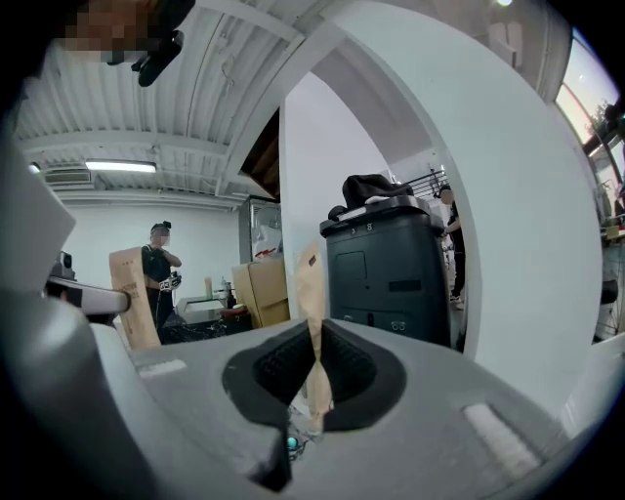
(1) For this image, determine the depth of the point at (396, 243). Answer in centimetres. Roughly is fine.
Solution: 52 centimetres.
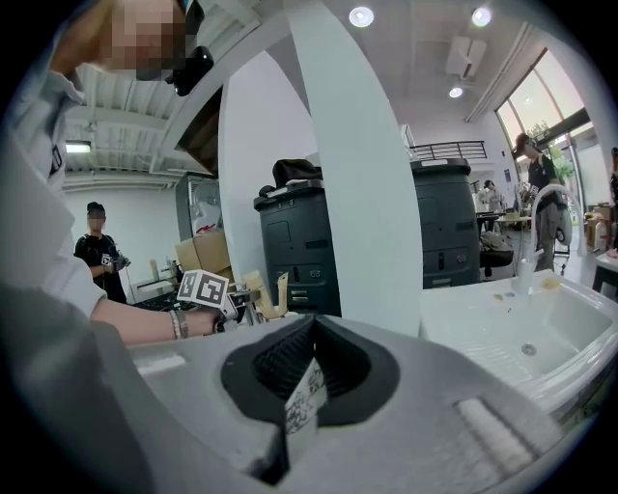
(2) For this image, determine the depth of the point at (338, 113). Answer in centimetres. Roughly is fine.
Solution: 31 centimetres.
